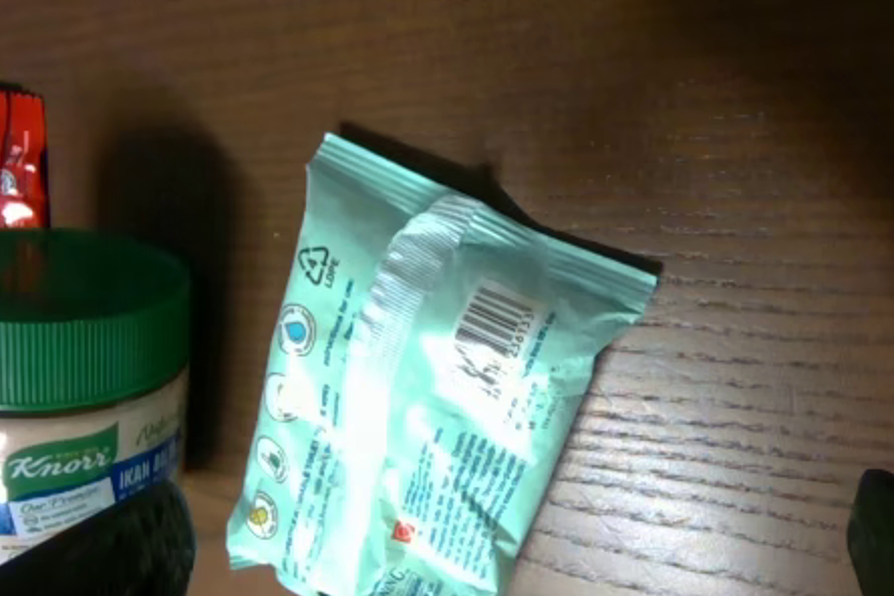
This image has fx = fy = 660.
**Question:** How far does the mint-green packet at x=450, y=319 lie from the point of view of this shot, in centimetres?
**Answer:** approximately 14.3 cm

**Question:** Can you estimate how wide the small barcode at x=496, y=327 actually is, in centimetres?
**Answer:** approximately 1.4 cm

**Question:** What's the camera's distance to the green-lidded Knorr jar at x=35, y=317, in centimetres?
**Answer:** approximately 14.6 cm

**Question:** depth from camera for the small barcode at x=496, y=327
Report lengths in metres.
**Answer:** approximately 0.140 m

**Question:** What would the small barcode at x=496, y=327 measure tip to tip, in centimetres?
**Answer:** approximately 2.1 cm

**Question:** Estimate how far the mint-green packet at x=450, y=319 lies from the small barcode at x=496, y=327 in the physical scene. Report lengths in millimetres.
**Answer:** approximately 11 mm

